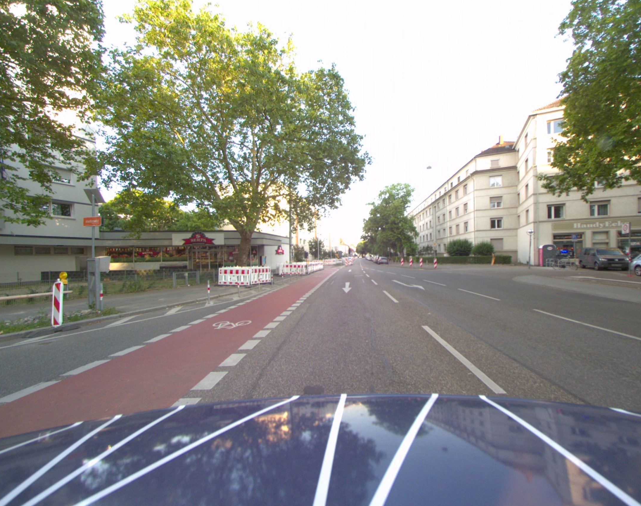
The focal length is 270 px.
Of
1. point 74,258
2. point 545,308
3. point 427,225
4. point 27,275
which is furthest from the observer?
point 427,225

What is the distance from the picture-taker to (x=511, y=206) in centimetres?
3559

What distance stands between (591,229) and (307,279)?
94.9ft

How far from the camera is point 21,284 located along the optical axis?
1918cm

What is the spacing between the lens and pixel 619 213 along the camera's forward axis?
23.9 m

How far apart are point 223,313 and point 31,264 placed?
2250cm

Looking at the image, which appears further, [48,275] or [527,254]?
[527,254]

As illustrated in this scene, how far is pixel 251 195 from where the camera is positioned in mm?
15934

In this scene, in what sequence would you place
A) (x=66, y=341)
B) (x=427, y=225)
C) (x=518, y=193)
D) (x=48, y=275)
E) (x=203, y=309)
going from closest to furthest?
1. (x=66, y=341)
2. (x=203, y=309)
3. (x=48, y=275)
4. (x=518, y=193)
5. (x=427, y=225)

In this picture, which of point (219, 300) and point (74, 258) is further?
point (74, 258)

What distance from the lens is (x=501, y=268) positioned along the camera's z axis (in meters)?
25.9

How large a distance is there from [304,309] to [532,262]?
3108cm

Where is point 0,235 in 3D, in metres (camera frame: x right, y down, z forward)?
(-21.96, -1.16, 20.90)

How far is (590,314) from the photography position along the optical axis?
22.0 feet

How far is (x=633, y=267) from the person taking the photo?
14.7 meters

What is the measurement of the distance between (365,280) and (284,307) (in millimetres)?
9574

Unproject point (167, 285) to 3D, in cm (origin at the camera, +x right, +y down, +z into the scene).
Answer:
(-935, 203, 1766)

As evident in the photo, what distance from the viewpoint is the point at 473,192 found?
1525 inches

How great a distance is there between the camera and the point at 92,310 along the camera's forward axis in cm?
911

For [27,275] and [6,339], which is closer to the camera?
[6,339]

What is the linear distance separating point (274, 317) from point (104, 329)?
4379 mm

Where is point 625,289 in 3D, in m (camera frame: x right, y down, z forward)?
(13.44, 1.61, 10.62)

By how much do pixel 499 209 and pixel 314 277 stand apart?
30.2m
